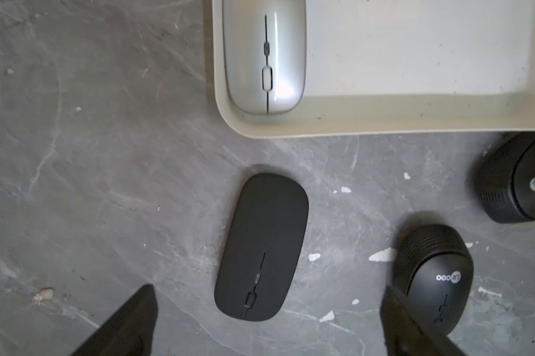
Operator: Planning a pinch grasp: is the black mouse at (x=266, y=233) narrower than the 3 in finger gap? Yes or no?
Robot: yes
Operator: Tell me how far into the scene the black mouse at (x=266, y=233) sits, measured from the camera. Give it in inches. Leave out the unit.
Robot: 8.4
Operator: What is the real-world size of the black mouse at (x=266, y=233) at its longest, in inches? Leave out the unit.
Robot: 4.5
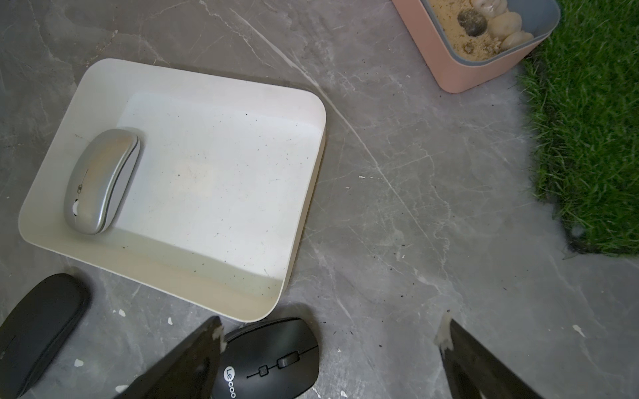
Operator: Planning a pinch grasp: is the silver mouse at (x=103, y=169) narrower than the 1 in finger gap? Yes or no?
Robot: no
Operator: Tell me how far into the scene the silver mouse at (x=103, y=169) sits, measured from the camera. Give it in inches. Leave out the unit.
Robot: 9.4
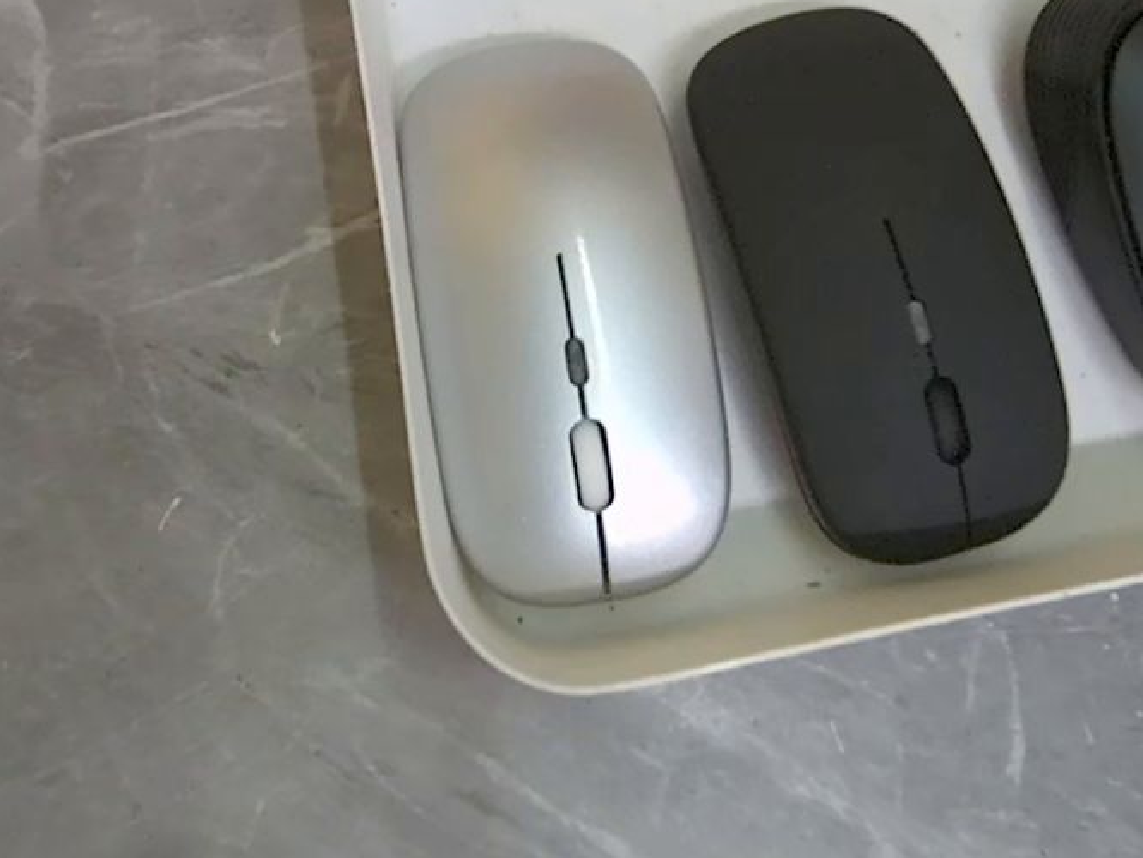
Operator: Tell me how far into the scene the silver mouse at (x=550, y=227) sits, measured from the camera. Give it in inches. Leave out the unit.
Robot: 8.9
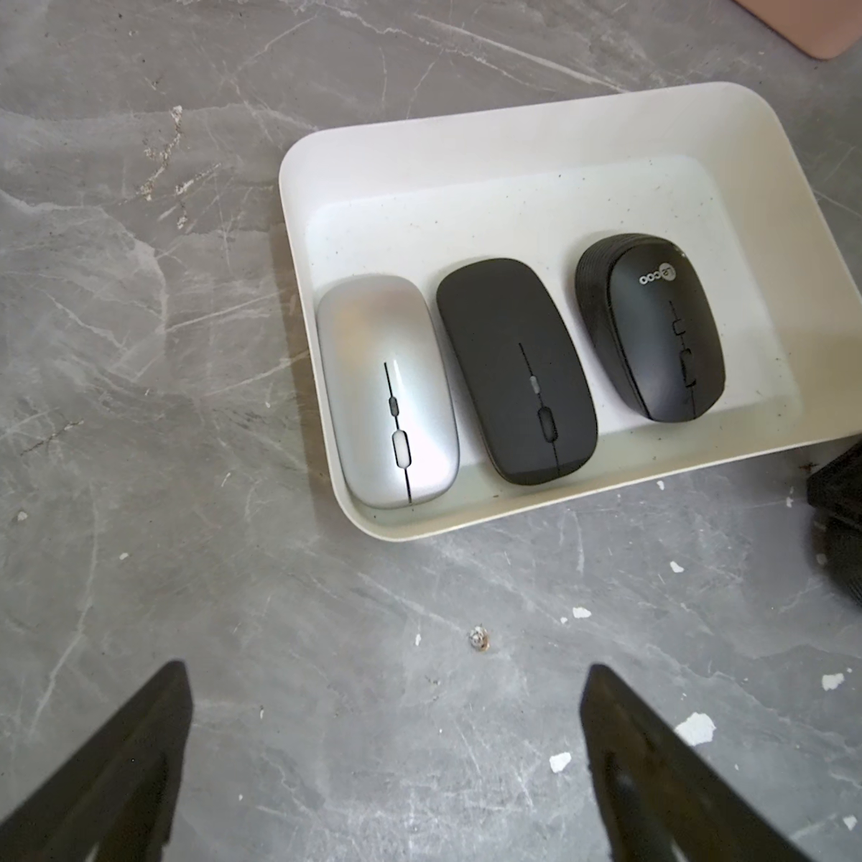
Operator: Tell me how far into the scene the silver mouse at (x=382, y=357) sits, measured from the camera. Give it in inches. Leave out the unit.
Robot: 8.9
